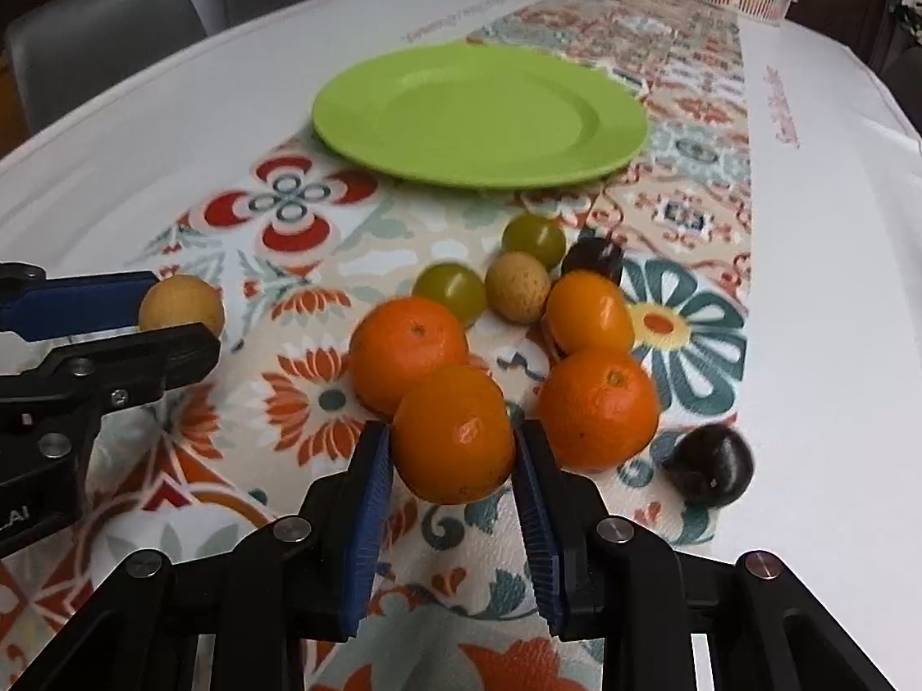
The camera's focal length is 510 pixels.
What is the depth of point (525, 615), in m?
0.123
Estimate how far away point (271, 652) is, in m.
0.050
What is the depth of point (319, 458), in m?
0.158
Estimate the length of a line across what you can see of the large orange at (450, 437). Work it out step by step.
Actual size ≈ 3.1 cm
Edge pixels: (434, 372), (466, 502)
Apparent size = √((466 - 434)² + (502 - 372)²) = 134 px
